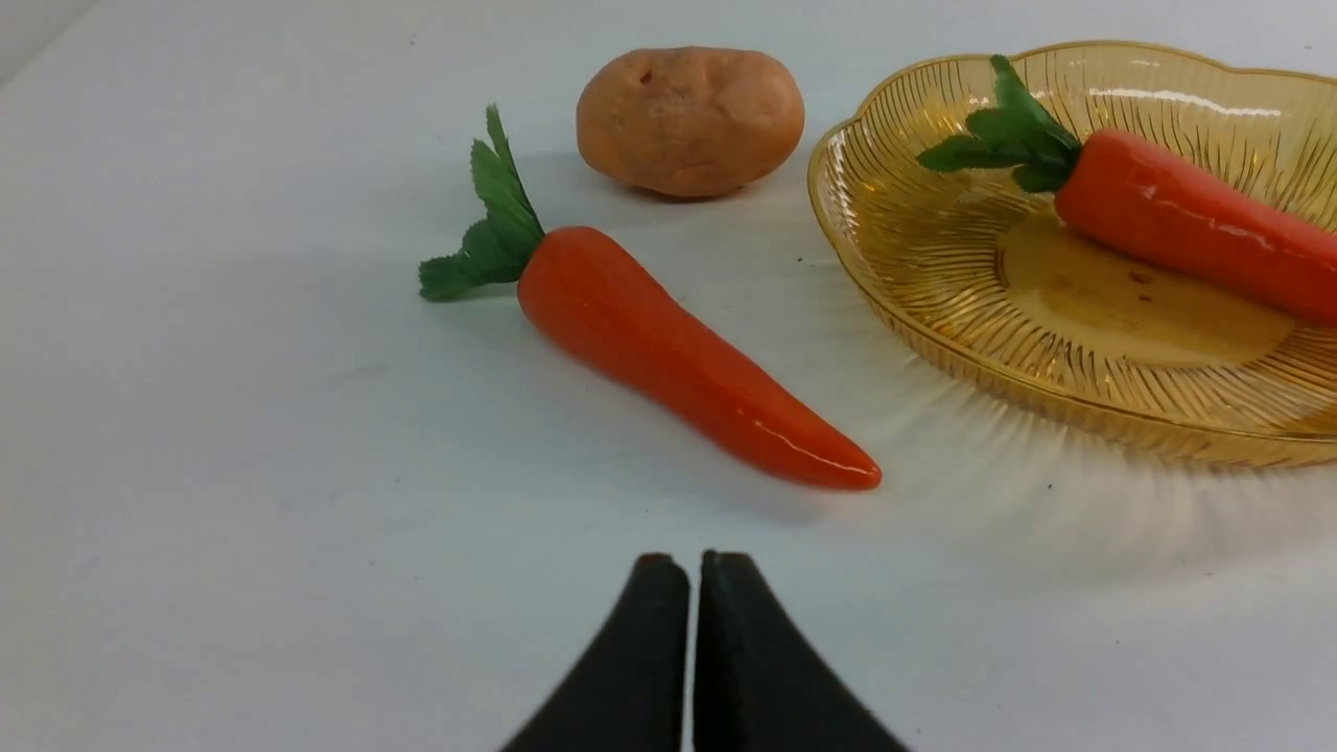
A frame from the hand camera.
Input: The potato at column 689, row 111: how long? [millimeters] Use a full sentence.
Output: The span of the potato at column 689, row 111 along its longest direction is 92 mm.
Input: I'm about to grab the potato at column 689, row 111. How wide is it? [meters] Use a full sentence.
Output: The breadth of the potato at column 689, row 111 is about 0.058 m.
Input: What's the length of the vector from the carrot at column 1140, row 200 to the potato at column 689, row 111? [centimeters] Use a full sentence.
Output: Measured point to point, the carrot at column 1140, row 200 and the potato at column 689, row 111 are 16.7 cm apart.
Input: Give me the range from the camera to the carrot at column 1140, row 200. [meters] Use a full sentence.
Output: Relative to the camera, the carrot at column 1140, row 200 sits at a depth of 0.338 m.
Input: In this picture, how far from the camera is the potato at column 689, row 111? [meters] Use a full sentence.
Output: The camera is separated from the potato at column 689, row 111 by 0.364 m.
